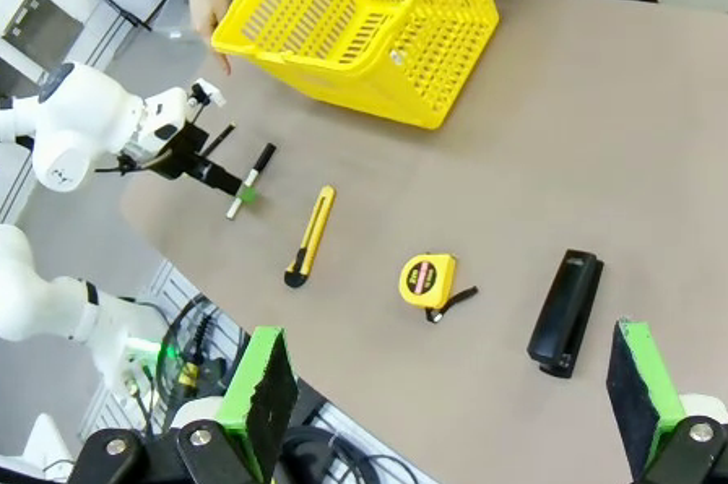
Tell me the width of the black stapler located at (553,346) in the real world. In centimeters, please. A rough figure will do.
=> 4 cm
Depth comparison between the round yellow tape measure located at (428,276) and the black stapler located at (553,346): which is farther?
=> the round yellow tape measure
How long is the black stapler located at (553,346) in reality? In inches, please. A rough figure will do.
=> 5 in
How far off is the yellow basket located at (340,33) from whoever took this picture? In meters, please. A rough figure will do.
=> 0.94 m
